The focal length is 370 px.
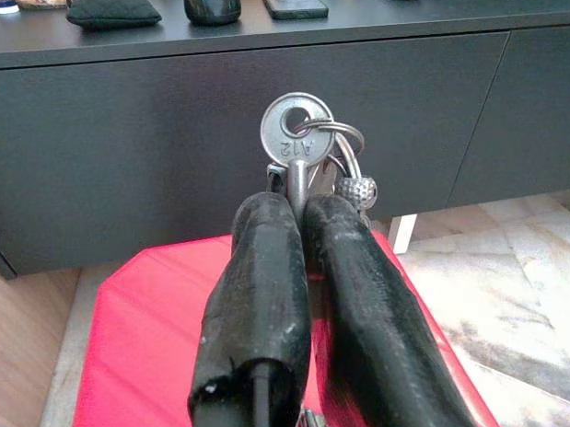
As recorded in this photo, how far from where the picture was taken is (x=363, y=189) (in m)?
0.103

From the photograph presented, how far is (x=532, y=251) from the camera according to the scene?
3.080 ft

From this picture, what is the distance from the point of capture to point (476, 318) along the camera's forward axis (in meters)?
0.800

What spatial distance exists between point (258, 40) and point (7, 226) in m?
0.447

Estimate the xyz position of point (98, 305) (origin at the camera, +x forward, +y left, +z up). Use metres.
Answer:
(0.305, 0.154, -0.076)

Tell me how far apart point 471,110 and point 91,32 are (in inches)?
21.67

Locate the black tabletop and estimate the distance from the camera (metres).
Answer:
[269, 30], 0.450 metres

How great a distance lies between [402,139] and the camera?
59.0 cm

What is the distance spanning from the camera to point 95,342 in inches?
10.91

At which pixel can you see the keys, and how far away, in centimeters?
[299,141], 10.5 centimeters

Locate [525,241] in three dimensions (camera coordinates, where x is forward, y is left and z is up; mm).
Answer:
(966, -630, -74)

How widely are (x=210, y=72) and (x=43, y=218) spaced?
331 mm

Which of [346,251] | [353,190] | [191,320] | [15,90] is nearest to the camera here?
[346,251]

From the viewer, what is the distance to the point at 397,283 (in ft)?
0.200

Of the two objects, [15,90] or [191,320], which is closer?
[191,320]

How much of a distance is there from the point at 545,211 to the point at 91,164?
1149 mm

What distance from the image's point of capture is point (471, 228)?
100.2 cm

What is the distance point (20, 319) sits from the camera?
0.632 metres
